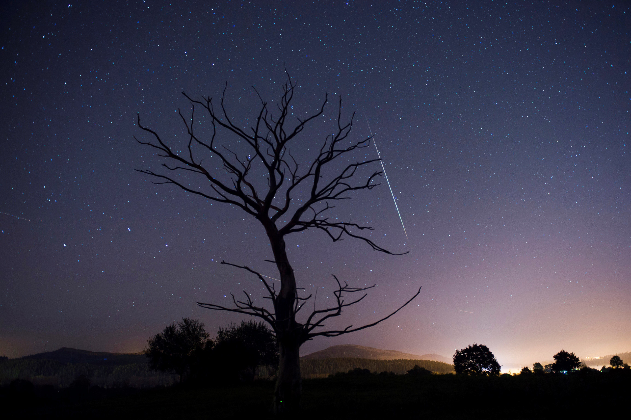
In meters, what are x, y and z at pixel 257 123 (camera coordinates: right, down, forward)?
(-1.06, -1.58, 5.52)

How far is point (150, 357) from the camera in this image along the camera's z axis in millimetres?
38031

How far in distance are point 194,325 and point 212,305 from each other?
4114 centimetres

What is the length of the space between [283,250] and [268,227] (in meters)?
0.56

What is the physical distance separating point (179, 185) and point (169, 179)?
0.43m

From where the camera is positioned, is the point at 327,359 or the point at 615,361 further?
the point at 327,359

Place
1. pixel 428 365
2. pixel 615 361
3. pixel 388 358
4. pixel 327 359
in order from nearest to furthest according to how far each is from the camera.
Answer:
pixel 615 361
pixel 428 365
pixel 327 359
pixel 388 358

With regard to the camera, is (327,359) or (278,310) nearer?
(278,310)

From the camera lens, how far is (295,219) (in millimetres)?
6246

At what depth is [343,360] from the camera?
2591 inches

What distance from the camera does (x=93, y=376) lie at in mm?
78375

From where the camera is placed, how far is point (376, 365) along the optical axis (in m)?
57.1

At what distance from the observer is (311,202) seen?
6.26 metres

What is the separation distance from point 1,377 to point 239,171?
235ft

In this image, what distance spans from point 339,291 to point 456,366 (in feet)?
120

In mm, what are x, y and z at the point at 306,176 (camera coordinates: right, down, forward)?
(-197, -726, 6449)

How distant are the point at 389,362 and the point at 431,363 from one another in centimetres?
921

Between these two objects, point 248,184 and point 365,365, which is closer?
point 248,184

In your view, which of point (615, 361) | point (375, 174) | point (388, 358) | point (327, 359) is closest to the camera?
point (375, 174)

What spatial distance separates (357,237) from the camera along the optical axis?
18.8 ft

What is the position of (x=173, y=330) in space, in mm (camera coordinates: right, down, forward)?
(-18622, 15775, 39531)

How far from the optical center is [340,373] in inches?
1569

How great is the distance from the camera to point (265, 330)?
43469 millimetres
